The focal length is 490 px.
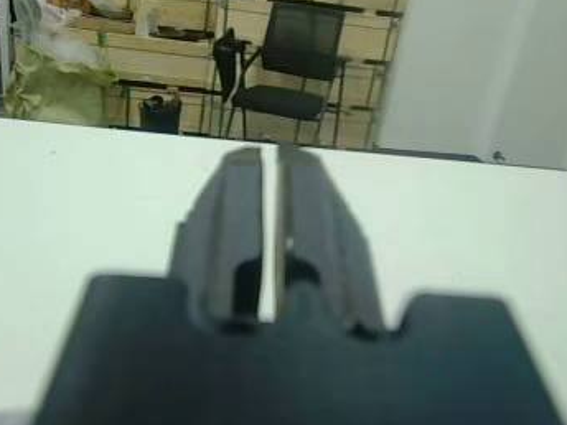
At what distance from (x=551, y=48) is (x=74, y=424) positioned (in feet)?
10.759

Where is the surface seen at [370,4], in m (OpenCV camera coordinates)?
(0.509, -1.229, 2.843)

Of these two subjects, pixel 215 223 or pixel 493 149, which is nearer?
pixel 215 223

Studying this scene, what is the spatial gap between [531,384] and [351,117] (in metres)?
3.157

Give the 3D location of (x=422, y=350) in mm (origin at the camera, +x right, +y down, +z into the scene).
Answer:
(17, 17, 61)

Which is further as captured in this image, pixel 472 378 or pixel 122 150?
pixel 122 150

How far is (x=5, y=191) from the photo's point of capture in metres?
0.428

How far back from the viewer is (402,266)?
0.407 metres

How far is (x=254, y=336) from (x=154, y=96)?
303.4cm

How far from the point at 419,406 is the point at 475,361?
0.011m

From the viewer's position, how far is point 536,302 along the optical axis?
390mm

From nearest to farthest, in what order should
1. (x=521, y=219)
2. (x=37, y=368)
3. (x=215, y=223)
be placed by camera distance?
1. (x=215, y=223)
2. (x=37, y=368)
3. (x=521, y=219)

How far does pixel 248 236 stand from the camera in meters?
0.086

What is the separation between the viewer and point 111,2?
282.4 cm

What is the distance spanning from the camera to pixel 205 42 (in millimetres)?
2910

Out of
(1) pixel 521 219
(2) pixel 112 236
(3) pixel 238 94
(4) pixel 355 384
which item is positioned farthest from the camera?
(3) pixel 238 94

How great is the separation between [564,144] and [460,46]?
0.851 metres

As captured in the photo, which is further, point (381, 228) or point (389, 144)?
point (389, 144)

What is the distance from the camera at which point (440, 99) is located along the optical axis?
2991 mm

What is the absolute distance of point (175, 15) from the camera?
9.514ft

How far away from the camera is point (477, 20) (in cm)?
282.1

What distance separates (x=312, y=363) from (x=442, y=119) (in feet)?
10.526

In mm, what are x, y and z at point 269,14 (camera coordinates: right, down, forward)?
(-81, -1147, 2763)
